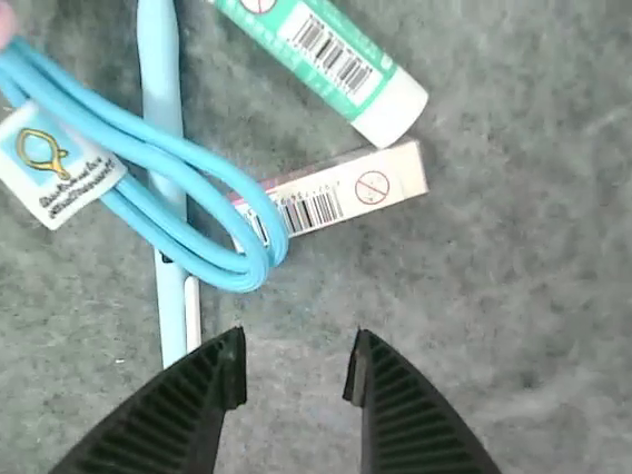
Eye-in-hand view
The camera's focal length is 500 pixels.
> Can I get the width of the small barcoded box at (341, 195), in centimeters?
1.7 centimeters
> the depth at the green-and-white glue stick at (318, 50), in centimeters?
12.9 centimeters
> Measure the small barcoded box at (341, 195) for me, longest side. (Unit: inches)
1.7 inches
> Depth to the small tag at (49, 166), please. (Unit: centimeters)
13.6 centimeters
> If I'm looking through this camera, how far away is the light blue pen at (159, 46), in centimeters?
13.6 centimeters
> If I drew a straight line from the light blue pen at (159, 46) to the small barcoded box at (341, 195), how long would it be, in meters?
0.064 meters
